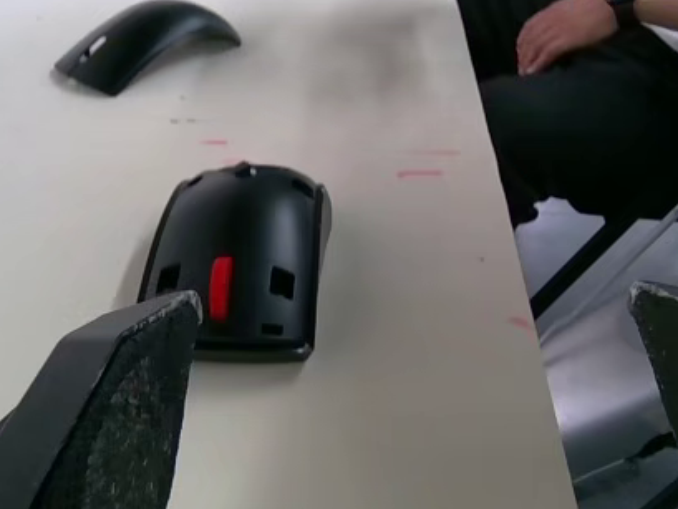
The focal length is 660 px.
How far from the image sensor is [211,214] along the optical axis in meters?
0.23

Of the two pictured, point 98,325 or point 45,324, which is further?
point 45,324

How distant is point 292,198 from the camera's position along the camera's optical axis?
0.776 feet

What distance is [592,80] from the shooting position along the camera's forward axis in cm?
84.7

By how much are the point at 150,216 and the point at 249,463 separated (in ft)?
0.41

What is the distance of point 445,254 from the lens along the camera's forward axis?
0.25 m

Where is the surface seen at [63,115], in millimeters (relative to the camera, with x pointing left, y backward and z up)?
(143, -337, 72)

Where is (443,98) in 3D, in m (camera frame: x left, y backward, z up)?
(-0.058, -0.357, 0.087)

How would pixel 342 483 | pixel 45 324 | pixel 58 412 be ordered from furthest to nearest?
pixel 45 324
pixel 342 483
pixel 58 412

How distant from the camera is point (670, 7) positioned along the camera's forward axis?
0.79 m

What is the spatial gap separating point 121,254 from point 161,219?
0.84 inches

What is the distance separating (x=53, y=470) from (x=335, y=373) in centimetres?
15.4

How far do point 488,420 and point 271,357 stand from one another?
0.224 feet

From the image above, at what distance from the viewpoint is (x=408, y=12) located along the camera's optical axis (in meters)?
0.45

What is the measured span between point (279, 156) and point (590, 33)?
682mm

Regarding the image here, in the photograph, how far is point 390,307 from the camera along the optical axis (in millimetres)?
234

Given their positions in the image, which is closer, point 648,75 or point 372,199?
point 372,199

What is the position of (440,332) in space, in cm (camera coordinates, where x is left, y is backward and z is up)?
(-3.5, -22.3, -2.7)

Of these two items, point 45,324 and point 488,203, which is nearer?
point 45,324

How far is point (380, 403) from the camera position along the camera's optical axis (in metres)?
0.20

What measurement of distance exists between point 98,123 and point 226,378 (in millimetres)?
182

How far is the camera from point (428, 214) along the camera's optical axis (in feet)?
0.90

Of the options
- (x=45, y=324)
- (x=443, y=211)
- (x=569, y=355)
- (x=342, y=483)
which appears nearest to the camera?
(x=342, y=483)
